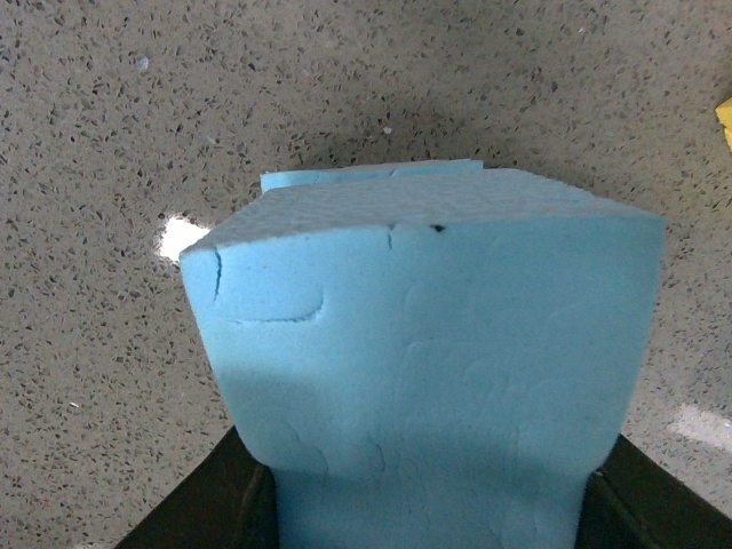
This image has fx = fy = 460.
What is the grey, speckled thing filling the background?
A floor or similar hard surface

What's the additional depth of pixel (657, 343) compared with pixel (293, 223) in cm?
In this image, pixel (657, 343) is behind pixel (293, 223) by roughly 14.8 cm.

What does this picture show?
A gripper's dark jaws hold a worn light blue block above a speckled grey surface, with another light blue piece partly visible behind it and a bit of yellow at the right edge.

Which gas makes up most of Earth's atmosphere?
Nitrogen

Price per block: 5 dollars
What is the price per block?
Each block costs 5 dollars.

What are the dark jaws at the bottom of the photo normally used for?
They are used for gripping and holding objects.

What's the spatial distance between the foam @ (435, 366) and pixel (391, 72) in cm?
The distance of the foam @ (435, 366) from pixel (391, 72) is about 14.3 cm.

